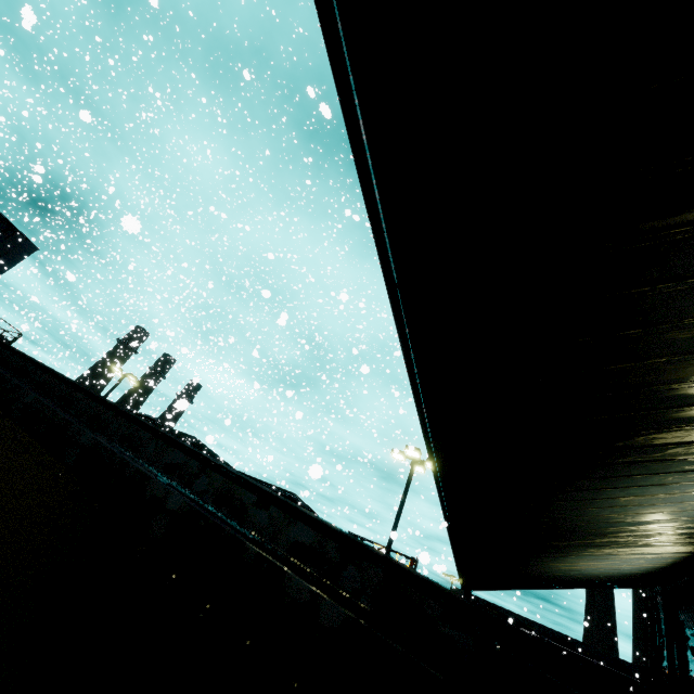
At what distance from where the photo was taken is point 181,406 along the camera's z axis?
3949 mm

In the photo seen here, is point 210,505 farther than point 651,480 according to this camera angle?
No

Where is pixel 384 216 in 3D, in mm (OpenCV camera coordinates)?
(240, -837, 2223)

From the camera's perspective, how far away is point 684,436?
13.8 ft

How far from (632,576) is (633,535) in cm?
505

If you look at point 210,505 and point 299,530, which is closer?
point 299,530

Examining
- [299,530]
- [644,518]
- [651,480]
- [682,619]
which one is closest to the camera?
[299,530]

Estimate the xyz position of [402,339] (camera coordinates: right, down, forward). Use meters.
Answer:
(0.51, -0.06, 3.16)

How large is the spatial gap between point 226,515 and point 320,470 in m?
2.70

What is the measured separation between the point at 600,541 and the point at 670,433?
5.17m

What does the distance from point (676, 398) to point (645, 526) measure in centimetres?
505

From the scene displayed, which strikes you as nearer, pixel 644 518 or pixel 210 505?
pixel 210 505

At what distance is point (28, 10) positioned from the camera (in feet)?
10.0

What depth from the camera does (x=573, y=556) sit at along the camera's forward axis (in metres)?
8.82

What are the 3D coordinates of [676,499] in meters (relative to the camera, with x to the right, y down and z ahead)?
(5.45, 2.52, 5.75)

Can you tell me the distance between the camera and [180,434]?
67812 mm

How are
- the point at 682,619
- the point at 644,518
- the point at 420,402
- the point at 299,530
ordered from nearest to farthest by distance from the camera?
the point at 299,530, the point at 420,402, the point at 644,518, the point at 682,619

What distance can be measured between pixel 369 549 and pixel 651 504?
7.74 m

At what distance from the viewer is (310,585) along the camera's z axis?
68 cm

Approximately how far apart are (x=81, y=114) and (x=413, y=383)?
20.0 feet

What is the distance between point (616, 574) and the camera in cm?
1029

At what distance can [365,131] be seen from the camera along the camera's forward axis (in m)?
1.87

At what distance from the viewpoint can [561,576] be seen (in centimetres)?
1070
